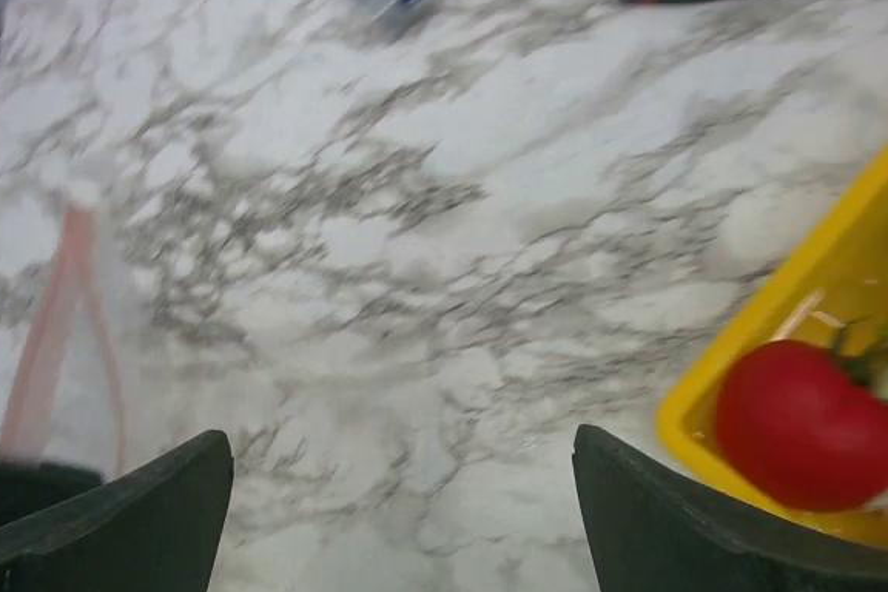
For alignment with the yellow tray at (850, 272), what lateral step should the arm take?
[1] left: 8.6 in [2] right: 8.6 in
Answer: 2
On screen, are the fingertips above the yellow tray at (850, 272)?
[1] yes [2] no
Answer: 2
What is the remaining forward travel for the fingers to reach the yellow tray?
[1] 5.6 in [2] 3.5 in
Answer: 1
